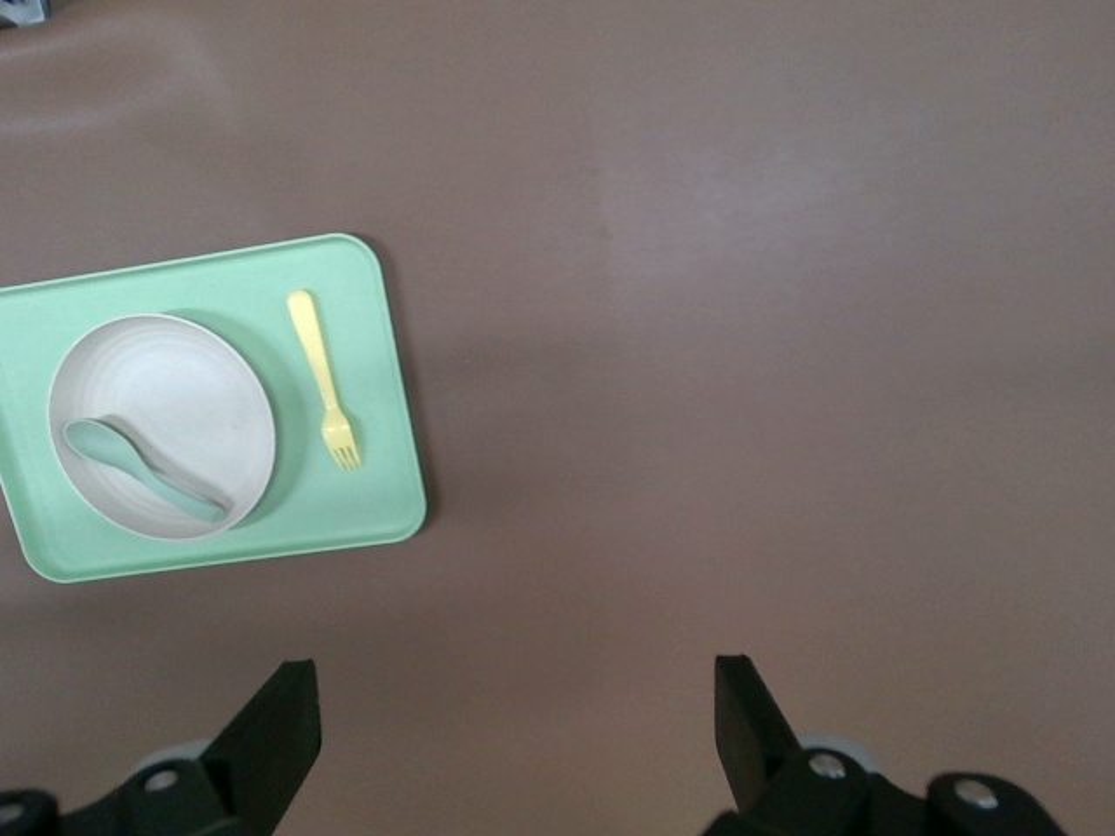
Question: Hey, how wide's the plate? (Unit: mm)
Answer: 197 millimeters

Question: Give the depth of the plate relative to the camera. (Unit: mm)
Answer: 580 millimeters

